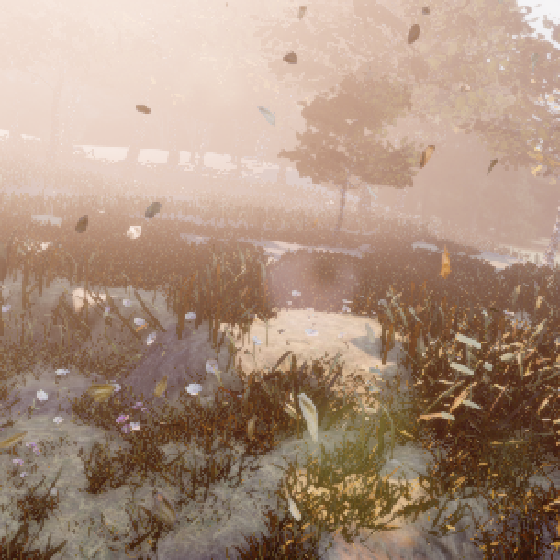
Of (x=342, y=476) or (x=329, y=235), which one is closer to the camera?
(x=342, y=476)

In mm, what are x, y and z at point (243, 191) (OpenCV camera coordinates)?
(-4605, -11163, 71228)

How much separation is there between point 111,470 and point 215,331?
149 inches

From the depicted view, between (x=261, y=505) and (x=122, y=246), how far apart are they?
14146 millimetres

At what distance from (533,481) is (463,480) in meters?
1.52

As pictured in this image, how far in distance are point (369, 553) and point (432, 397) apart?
4.37 metres

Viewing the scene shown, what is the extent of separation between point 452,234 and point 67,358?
5185 centimetres

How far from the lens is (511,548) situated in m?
7.97

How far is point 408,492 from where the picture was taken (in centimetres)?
877

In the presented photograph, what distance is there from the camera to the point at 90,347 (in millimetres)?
12694

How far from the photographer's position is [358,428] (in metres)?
10.7

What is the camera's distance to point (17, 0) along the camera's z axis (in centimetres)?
4530

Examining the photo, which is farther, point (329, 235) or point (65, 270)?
point (329, 235)

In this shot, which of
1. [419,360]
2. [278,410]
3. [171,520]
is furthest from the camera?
[419,360]

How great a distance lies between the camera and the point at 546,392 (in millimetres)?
11468

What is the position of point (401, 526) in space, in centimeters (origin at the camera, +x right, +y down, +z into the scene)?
(153, 305, 838)

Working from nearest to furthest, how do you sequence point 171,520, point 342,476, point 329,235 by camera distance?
point 171,520, point 342,476, point 329,235

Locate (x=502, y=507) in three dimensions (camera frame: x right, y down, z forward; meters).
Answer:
(2.93, 2.91, 8.69)

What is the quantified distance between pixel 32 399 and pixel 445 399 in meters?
7.30

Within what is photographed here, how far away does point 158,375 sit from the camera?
11214 millimetres

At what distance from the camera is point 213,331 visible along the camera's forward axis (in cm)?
1174

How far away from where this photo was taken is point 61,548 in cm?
689

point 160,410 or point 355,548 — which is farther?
point 160,410
